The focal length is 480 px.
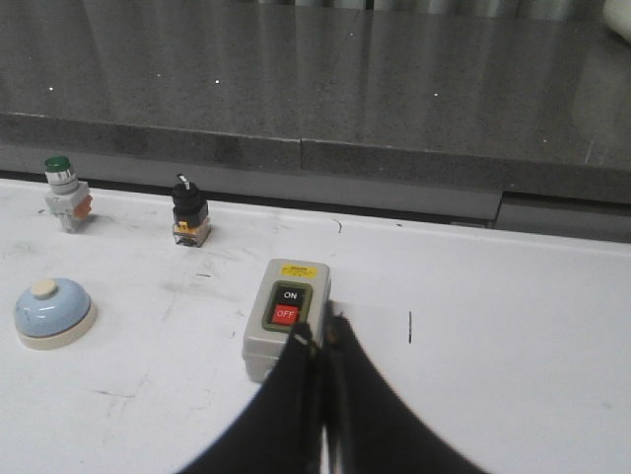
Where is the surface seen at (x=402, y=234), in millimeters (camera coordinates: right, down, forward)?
(102, 10, 546)

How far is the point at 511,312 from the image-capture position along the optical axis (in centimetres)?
45.2

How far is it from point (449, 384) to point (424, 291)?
0.344ft

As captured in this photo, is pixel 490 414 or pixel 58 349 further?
pixel 58 349

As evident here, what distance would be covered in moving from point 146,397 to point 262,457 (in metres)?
0.35

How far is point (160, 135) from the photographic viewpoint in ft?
1.78

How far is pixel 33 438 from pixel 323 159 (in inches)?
14.11

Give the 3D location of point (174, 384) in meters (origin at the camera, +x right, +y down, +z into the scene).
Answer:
(-0.108, 0.124, 0.383)

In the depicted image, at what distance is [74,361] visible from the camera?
39.8 cm

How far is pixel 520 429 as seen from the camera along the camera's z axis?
359 mm

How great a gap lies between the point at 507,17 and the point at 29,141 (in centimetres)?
88.1

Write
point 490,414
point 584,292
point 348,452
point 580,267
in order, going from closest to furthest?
point 348,452 → point 490,414 → point 584,292 → point 580,267

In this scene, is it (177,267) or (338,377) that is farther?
(177,267)

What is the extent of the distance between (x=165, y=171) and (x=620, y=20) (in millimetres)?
781

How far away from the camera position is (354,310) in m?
0.45

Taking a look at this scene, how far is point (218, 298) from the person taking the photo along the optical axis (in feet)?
1.51

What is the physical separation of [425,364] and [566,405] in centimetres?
10.7

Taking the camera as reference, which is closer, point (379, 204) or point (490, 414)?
point (490, 414)

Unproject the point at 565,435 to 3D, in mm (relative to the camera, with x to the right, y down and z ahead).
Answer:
(183, 152, 355)

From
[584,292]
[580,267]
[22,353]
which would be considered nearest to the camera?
[22,353]

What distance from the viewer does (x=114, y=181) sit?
60.7 cm

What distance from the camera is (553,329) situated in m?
0.44

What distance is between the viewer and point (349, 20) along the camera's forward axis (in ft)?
3.06
